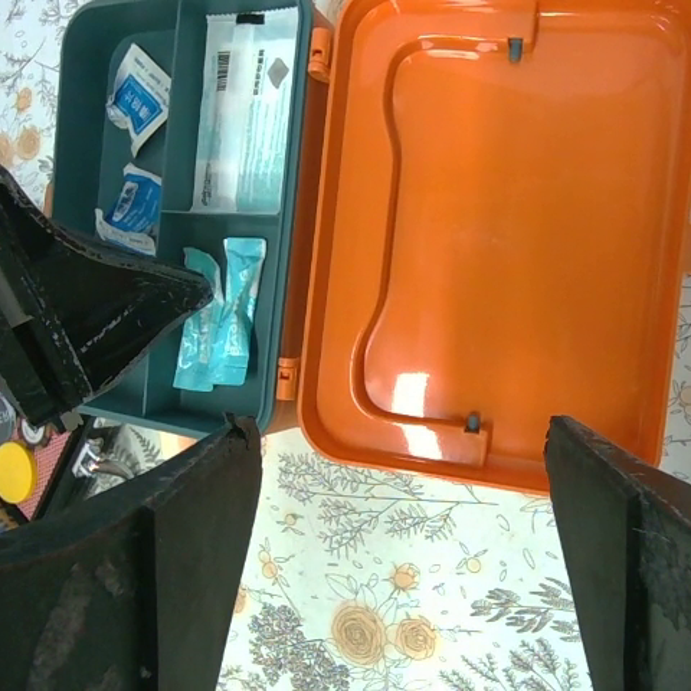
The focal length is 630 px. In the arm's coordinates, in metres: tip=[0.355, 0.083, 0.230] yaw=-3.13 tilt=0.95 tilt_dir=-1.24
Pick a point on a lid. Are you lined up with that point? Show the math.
Lid: pixel (508, 216)
Where the gripper would land if lowered vertically: (536, 395)
Offset right in the picture ≈ -0.011 m
Offset up in the picture ≈ 0.082 m
Picture right, in the arm's axes = (cos(yaw), sin(yaw)) = (cos(-3.13), sin(-3.13)) = (-1.000, -0.012)
Picture up, in the arm's axes = (-sin(yaw), cos(yaw)) = (0.012, -1.000)
Move = offset right × picture right + offset up × picture up = -0.011 × (-1.000, -0.012) + 0.082 × (0.012, -1.000) = (0.012, -0.082) m
Target = tip + move = (0.355, 0.083) + (0.012, -0.082) = (0.367, 0.001) m
Length of the move = √(0.012² + (-0.082)²) = 0.083 m
Lined up (within 0.02 m)? 0.083 ≥ 0.02, so no
